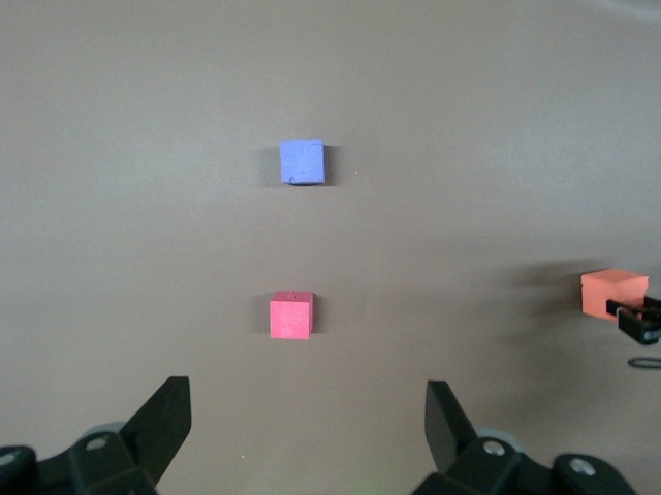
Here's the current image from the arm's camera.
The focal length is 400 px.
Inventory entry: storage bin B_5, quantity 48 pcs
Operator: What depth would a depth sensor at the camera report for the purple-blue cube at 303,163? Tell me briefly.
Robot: From the viewpoint of this photo, the purple-blue cube at 303,163 is 0.577 m away.
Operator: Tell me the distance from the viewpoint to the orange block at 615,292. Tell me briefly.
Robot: The estimated depth of the orange block at 615,292 from the camera is 0.573 m.
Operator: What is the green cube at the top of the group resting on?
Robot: The cube at the top is blue, not green, and it rests on a plain grey surface.
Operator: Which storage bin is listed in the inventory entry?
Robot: The storage bin listed is B_5.
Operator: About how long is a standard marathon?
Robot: About 42.2 kilometres
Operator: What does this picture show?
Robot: It shows a robot gripper's view of a plain grey surface with a few colourful cubes.
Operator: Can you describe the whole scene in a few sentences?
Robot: Several small, brightly coloured cubes are seen against a plain grey surface. Two are on the surface, while another at the right is beside a separate black gripper-like part. Black gripper fingers reach in from the bottom edge.
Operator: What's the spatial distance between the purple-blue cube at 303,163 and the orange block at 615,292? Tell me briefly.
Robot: From the purple-blue cube at 303,163 to the orange block at 615,292 it is 0.488 m.
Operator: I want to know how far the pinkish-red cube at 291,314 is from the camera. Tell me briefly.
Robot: The distance from the camera to the pinkish-red cube at 291,314 is 0.609 m.
